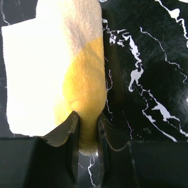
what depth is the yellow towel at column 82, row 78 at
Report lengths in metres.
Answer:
The depth is 0.115 metres.
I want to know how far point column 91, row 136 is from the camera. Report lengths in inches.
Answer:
It's roughly 4.8 inches from the lens.
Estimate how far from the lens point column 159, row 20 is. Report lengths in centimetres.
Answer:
12.8 centimetres from the camera.
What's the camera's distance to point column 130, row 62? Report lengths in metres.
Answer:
Somewhere near 0.141 metres.
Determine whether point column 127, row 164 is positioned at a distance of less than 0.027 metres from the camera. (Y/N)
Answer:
N
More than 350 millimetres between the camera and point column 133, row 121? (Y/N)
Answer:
N
